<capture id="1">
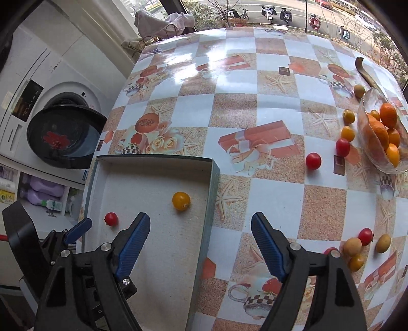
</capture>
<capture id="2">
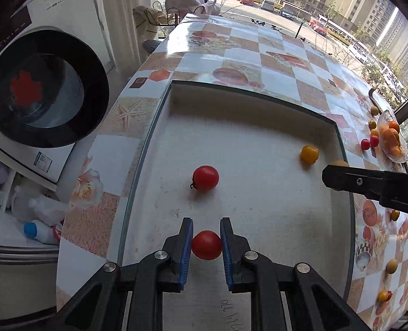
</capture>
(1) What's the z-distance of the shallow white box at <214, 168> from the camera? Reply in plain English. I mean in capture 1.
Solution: Roughly 16.4 cm.
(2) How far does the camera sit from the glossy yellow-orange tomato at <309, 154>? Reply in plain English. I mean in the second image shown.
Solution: The glossy yellow-orange tomato at <309, 154> sits about 16.2 cm away.
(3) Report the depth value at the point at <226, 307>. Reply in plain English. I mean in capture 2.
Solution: 10.8 cm from the camera.
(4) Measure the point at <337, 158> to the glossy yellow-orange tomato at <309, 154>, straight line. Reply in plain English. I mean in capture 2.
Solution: About 4.2 cm.
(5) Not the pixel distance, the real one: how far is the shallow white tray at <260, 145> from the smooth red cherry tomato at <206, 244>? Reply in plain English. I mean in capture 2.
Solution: Roughly 11.9 cm.
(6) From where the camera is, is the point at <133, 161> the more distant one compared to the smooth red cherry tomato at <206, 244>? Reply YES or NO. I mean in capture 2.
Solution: YES.
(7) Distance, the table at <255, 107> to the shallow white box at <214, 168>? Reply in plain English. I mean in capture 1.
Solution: Around 11.4 cm.
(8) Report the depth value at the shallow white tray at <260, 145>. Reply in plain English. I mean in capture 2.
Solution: Estimated at 17.6 cm.
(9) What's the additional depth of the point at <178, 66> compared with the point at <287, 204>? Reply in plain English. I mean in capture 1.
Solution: 12.3 cm more distance.
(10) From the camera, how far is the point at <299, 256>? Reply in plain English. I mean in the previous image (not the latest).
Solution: That's 6.1 cm.
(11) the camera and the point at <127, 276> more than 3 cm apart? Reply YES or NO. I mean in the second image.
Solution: YES.
